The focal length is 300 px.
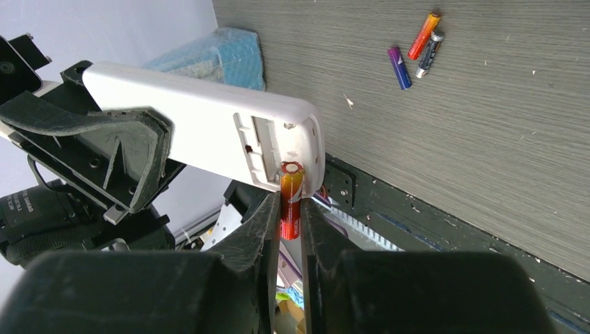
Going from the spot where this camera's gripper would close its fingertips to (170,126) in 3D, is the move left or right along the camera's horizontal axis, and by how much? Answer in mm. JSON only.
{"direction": "left", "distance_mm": 60}

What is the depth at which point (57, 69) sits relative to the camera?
0.494 meters

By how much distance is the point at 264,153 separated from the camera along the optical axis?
140mm

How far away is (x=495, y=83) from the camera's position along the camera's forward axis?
24.9 cm

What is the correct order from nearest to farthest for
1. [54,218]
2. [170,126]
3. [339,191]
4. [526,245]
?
[170,126] → [54,218] → [526,245] → [339,191]

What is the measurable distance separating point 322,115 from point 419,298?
0.423 meters

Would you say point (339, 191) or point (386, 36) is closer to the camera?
point (386, 36)

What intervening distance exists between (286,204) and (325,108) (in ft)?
1.023

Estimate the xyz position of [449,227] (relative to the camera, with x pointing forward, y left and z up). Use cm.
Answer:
(35.7, -18.2, -7.1)

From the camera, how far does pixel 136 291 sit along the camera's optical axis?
31 millimetres

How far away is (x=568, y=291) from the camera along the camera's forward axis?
282mm

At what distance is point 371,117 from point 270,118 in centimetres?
27.8

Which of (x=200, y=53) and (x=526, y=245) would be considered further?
(x=200, y=53)

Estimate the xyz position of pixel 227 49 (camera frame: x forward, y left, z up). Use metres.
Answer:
(0.454, 0.105, 0.179)

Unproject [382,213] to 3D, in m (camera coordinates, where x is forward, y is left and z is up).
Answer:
(0.439, -0.125, -0.066)

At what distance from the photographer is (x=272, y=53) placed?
0.467m

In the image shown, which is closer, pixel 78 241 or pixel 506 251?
pixel 78 241

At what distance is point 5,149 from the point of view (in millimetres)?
488

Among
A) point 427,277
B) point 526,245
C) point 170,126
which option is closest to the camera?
point 427,277

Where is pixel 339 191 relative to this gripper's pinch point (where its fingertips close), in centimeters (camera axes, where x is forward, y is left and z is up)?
(33.9, -7.2, -2.1)

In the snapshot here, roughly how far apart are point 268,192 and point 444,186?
22.4 centimetres

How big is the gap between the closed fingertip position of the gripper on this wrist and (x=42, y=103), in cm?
16.9

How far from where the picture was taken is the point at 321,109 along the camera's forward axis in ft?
1.448

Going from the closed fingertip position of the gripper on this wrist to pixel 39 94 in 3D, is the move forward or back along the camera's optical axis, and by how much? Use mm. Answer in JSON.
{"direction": "forward", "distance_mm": 63}

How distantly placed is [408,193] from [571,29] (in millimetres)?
228

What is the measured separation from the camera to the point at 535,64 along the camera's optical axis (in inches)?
8.75
